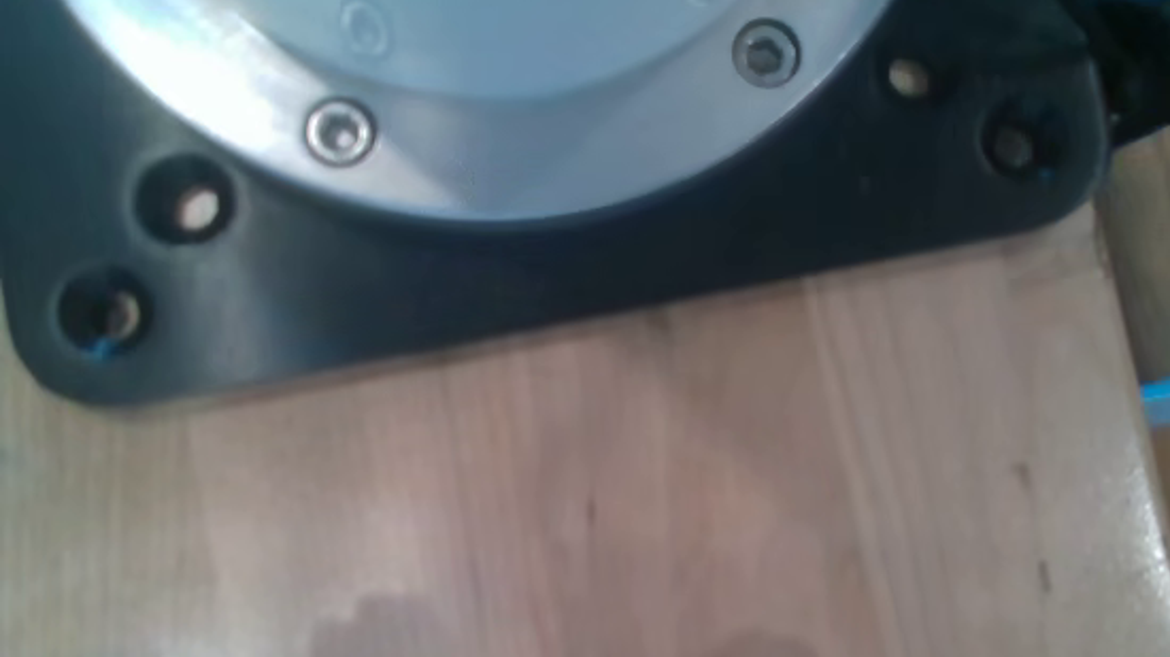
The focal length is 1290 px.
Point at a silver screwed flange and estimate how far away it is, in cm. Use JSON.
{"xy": [492, 62], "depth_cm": 12.1}
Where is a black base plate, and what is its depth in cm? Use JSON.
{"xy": [535, 296], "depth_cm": 17.3}
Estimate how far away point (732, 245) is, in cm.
17.2
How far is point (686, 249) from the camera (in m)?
0.162
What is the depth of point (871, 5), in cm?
15.9
